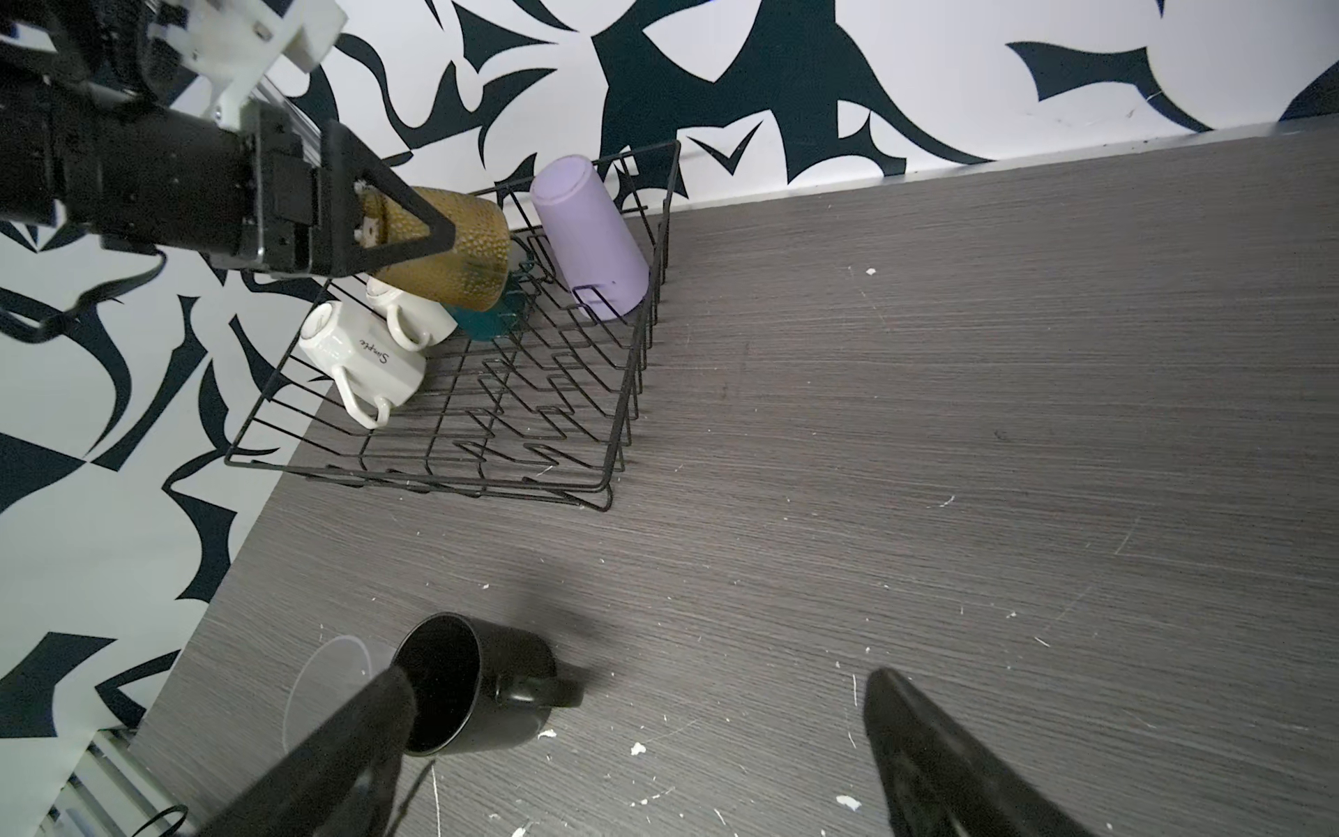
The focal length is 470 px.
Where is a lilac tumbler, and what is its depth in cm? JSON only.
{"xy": [597, 254], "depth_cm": 43.7}
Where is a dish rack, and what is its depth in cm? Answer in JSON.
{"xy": [518, 416], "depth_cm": 52.0}
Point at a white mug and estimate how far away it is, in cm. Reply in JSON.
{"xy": [346, 341], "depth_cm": 48.7}
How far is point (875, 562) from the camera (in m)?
0.33
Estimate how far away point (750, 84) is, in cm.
47.5
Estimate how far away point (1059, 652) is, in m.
0.27
